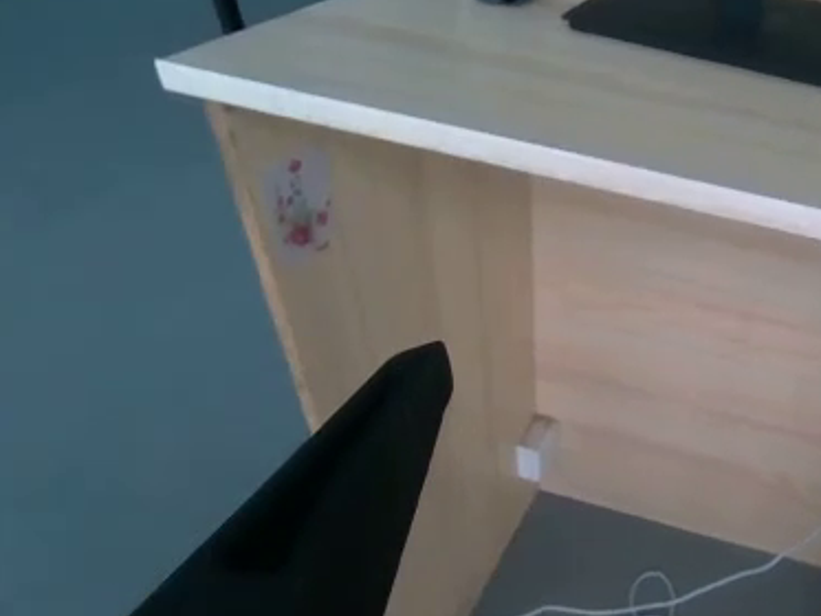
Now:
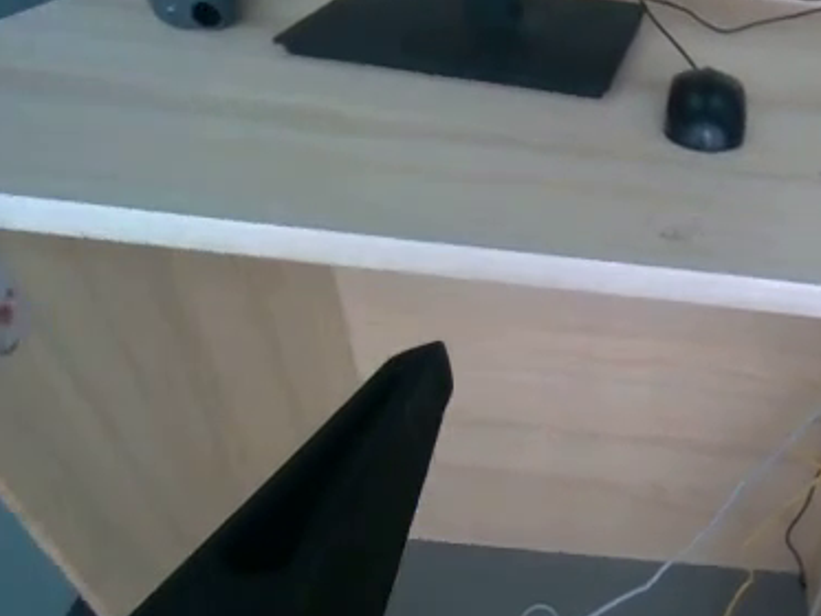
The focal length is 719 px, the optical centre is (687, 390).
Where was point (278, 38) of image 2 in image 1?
[564, 15]
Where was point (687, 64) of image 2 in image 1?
out of view
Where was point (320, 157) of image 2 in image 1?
[607, 110]
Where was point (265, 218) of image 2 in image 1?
[572, 150]
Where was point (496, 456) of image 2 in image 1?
[641, 424]
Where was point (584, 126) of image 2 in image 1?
[819, 110]
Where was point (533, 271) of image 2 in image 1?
[782, 218]
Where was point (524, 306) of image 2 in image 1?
[696, 285]
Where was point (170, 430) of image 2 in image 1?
[401, 340]
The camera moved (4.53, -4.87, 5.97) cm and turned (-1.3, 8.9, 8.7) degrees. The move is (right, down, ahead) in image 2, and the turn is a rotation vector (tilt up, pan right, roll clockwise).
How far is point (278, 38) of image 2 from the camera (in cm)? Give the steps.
Same point in image 1: (564, 15)
Lens distortion: too large to triangulate
Estimated depth ≈ 47.4 cm
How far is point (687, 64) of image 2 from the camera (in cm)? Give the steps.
Same point in image 1: out of view, so can't triangulate
Estimated depth ≈ 53.6 cm
